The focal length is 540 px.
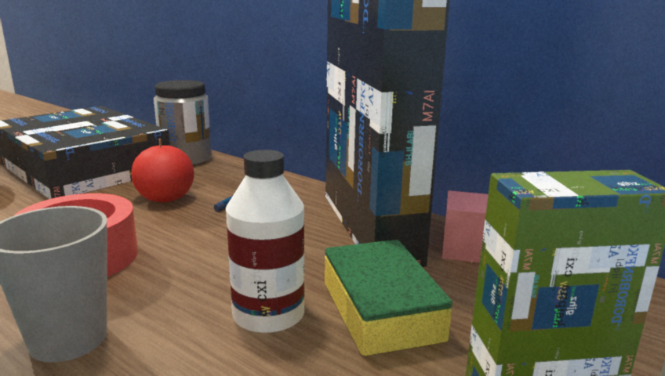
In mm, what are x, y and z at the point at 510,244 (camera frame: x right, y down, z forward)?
(92, 29, 278)

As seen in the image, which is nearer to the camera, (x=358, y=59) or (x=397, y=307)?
(x=397, y=307)

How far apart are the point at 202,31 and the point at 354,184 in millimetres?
592

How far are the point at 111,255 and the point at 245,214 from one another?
182 millimetres

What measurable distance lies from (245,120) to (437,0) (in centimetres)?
60.9

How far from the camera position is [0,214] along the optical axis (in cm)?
63.0

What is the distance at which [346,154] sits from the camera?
579 mm

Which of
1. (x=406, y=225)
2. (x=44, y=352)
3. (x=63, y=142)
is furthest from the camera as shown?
(x=63, y=142)

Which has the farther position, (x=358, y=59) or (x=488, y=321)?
(x=358, y=59)

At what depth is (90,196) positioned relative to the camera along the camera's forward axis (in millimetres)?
559

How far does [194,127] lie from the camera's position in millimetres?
780

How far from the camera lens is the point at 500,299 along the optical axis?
0.291 metres

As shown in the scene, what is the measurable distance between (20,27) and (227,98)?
82.4 cm

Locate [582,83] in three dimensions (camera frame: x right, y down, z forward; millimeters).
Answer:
(289, -121, 620)

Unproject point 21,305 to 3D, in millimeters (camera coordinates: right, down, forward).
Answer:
(-210, 79, 363)

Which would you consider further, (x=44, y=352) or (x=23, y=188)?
(x=23, y=188)

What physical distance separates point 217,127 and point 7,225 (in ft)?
2.218

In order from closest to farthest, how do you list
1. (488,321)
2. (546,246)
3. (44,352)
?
(546,246)
(488,321)
(44,352)

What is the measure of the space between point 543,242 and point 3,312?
423mm

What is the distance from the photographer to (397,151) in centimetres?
47.5

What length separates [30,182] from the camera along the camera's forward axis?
0.716 m

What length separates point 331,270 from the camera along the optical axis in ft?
1.519

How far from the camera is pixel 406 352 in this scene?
0.402 metres
